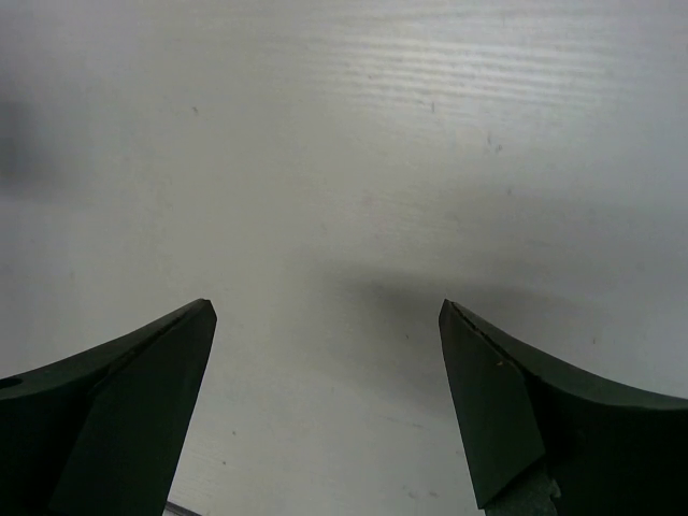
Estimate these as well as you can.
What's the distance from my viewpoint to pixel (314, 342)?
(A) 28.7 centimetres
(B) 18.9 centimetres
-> (A) 28.7 centimetres
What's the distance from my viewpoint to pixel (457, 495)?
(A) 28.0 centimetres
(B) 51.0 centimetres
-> (A) 28.0 centimetres
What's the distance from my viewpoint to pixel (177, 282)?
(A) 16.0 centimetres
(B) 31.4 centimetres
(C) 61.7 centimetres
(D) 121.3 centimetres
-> (B) 31.4 centimetres
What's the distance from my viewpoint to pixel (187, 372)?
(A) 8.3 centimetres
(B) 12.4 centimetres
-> (B) 12.4 centimetres
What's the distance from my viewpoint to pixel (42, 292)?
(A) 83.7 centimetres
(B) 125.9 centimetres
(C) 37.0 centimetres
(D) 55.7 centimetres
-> (C) 37.0 centimetres
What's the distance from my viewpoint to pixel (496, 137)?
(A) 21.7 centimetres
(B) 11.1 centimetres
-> (A) 21.7 centimetres
